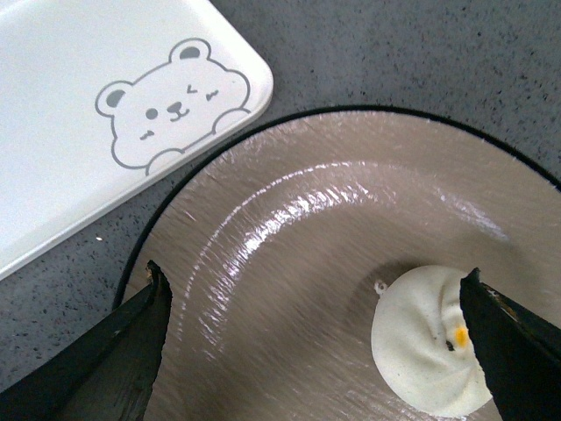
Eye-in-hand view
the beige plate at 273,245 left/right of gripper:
left
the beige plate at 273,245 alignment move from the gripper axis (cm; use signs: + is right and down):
-1.2, 3.7
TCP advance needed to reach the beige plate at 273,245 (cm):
7.6
